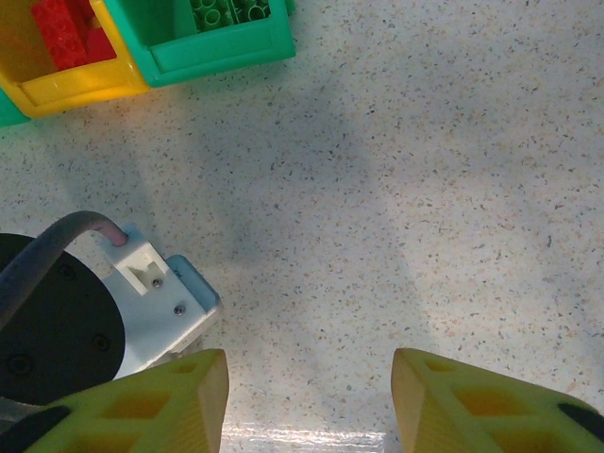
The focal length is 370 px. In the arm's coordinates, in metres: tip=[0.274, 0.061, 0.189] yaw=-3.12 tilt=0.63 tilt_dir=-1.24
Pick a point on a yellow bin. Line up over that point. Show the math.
Yellow bin: at (42, 90)
Going straight down, the gripper lands at: (362, 310)
Error right in the picture ~ -0.249 m
Error up in the picture ~ 0.178 m
Picture right, in the arm's axes = (cos(yaw), sin(yaw)) = (cos(-3.12), sin(-3.12)) = (-1.000, -0.022)
Picture up, in the arm's axes = (-sin(yaw), cos(yaw)) = (0.022, -1.000)
Move = error right * picture right + error up * picture up = -0.249 * (-1.000, -0.022) + 0.178 * (0.022, -1.000) = (0.253, -0.173) m
New position = tip + move = (0.274, 0.061) + (0.253, -0.173) = (0.527, -0.112) m
Length of the move = sqrt(0.253**2 + (-0.173)**2) = 0.306 m
Lined up to begin with (within 0.02 m)? 0.306 >= 0.02, so no
